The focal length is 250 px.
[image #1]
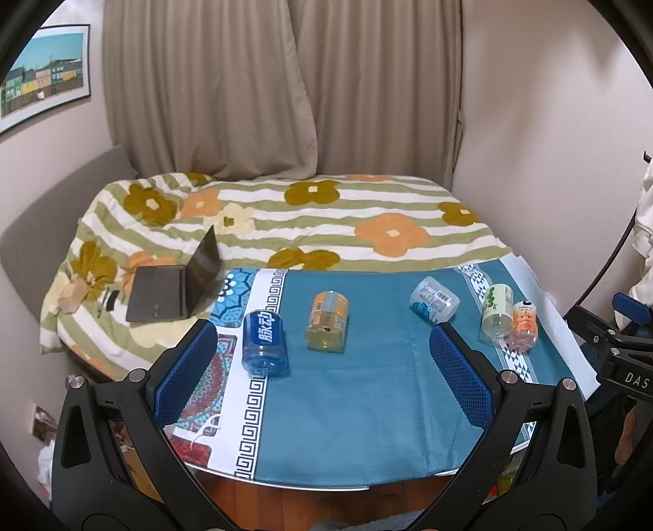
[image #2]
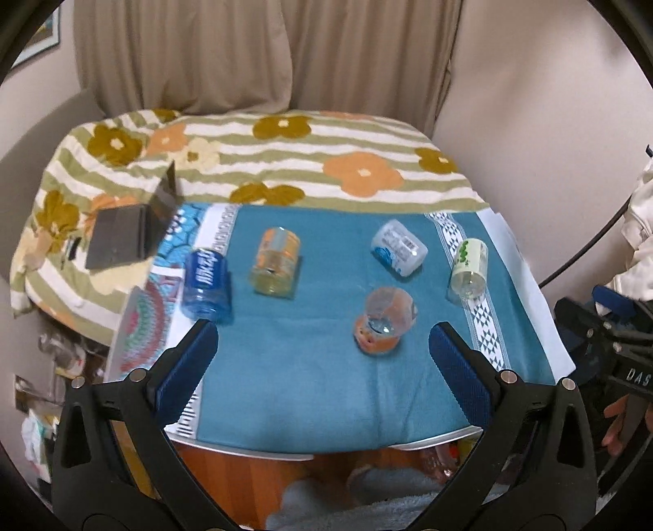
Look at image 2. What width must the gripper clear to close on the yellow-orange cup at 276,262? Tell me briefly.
About 6.0cm, judging by the image.
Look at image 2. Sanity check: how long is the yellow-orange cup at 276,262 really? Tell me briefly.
Around 9.9cm long.
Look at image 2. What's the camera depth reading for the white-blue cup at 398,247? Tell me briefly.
36.9cm or so.
